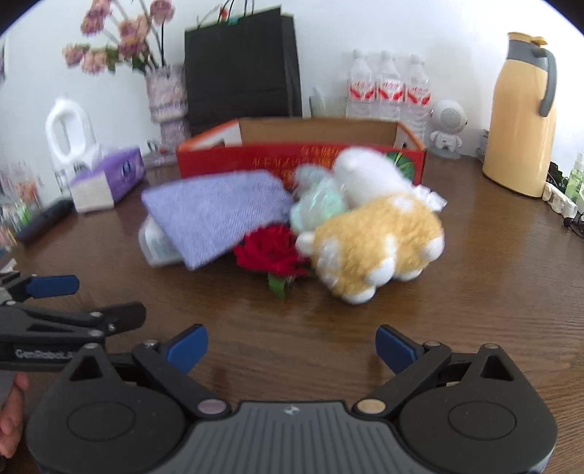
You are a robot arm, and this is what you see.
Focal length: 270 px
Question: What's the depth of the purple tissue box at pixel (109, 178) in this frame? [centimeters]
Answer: Depth: 36.0 centimeters.

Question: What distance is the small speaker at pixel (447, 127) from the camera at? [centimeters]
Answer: That's 46.6 centimeters.

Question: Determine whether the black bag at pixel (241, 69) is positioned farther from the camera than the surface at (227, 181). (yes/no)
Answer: yes

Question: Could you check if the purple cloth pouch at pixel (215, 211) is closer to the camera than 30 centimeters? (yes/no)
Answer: yes

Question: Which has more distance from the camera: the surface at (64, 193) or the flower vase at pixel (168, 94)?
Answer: the flower vase at pixel (168, 94)

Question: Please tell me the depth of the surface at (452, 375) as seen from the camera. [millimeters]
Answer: It's 78 millimeters away.

